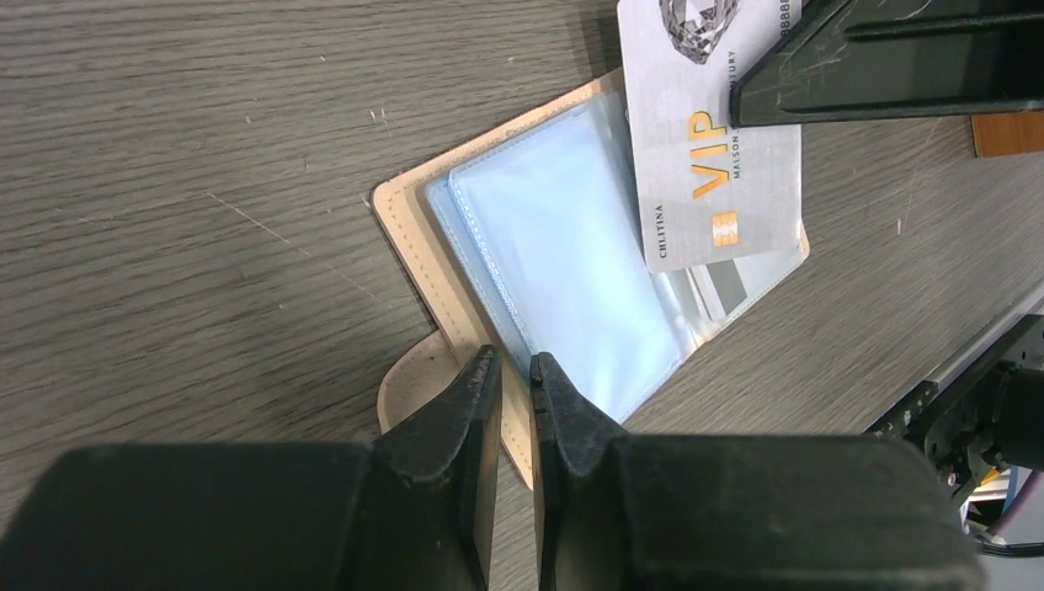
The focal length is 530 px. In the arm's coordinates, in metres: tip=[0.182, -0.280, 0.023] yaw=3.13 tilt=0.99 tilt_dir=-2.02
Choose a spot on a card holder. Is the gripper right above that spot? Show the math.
Card holder: pixel (534, 212)
Spot straight below the gripper: (494, 359)
Gap right in the picture ≈ 0.006 m
Gap up in the picture ≈ 0.042 m
Picture right, in the arm's axes = (cos(yaw), sin(yaw)) = (cos(3.13), sin(3.13)) = (-1.000, 0.012)
Picture up, in the arm's axes = (-sin(yaw), cos(yaw)) = (-0.012, -1.000)
Move = gap right * picture right + gap up * picture up = 0.006 * (-1.000, 0.012) + 0.042 * (-0.012, -1.000) = (-0.007, -0.042) m
New position = tip + move = (0.182, -0.280) + (-0.007, -0.042) = (0.175, -0.322) m
Distance to move = sqrt((-0.007)^2 + (-0.042)^2) = 0.043 m
Lined up (within 0.02 m)? 0.043 >= 0.02, so no
